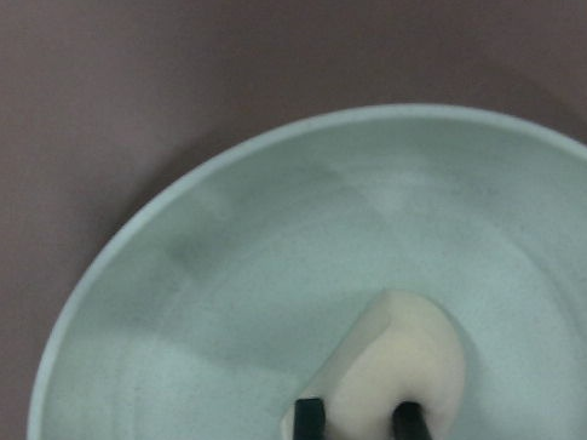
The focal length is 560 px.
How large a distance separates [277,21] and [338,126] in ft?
0.12

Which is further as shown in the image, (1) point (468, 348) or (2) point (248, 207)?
(1) point (468, 348)

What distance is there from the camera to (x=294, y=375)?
0.562 ft

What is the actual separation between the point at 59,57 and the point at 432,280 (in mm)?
120

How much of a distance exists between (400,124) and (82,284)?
8.6cm

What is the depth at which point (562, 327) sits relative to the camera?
0.564 feet

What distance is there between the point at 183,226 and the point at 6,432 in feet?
0.30

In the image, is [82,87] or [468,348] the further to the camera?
[468,348]

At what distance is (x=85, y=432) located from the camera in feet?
0.52

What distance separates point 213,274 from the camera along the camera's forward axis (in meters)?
0.16

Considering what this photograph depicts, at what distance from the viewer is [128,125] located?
0.15 m

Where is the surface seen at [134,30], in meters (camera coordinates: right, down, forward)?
(-0.041, -0.049, 0.148)

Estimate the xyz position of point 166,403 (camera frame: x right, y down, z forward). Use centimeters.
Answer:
(-3.8, 5.5, 16.9)

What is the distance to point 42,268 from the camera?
16.2cm

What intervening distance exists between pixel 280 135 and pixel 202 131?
3.1cm

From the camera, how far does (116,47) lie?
0.15 metres

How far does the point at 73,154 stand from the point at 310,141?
0.217ft

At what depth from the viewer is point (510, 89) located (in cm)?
15.7

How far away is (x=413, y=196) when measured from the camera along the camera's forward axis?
158 mm

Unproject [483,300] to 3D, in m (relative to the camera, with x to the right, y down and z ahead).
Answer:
(0.058, 0.024, 0.169)
